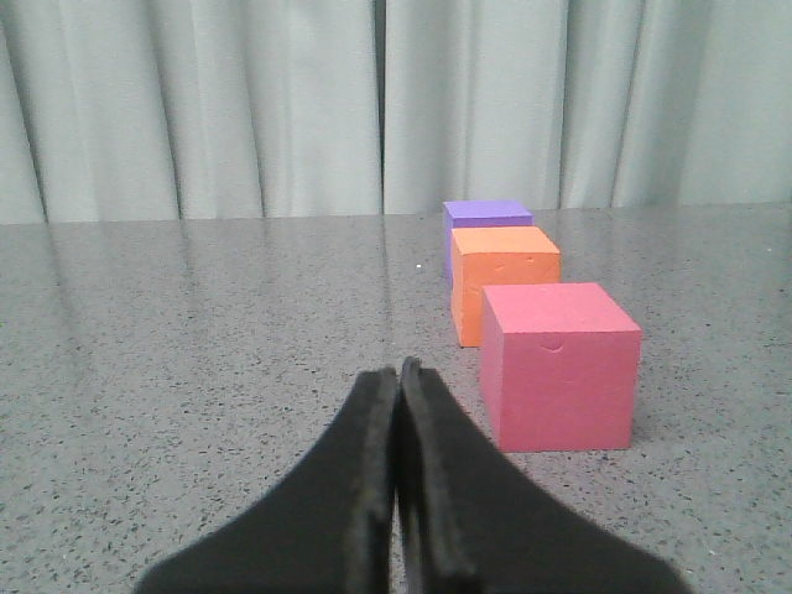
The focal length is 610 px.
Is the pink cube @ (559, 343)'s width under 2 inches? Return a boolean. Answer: False
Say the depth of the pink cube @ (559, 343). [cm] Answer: 25.9 centimeters
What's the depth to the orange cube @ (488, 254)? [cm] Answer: 36.1 centimeters
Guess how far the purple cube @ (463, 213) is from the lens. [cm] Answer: 46.6 centimeters
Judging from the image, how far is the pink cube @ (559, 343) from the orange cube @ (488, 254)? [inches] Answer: 4.4 inches
